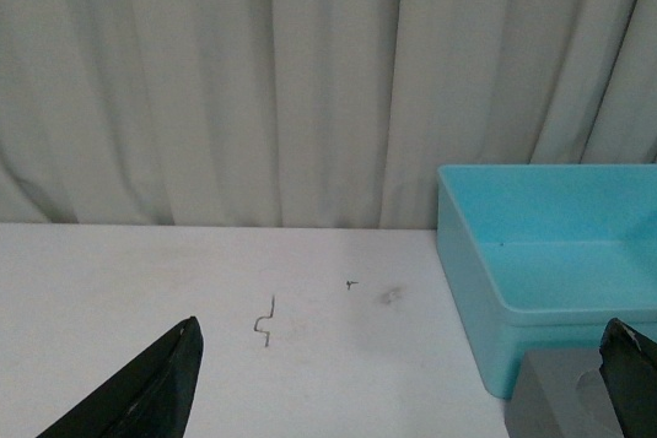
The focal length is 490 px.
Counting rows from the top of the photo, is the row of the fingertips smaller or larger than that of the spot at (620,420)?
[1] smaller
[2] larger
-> [1]
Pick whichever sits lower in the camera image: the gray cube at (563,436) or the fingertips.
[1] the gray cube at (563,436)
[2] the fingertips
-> [1]
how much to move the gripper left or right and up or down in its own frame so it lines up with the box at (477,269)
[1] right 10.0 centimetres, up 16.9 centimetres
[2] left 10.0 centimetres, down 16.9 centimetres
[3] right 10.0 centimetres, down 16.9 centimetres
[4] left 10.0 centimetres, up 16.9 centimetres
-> [3]
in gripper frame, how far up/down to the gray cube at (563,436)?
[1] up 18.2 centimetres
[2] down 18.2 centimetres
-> [2]
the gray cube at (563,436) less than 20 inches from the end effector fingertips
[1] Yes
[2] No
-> [1]
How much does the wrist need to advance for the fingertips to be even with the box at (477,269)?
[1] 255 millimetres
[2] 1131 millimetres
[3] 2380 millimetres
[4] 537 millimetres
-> [1]
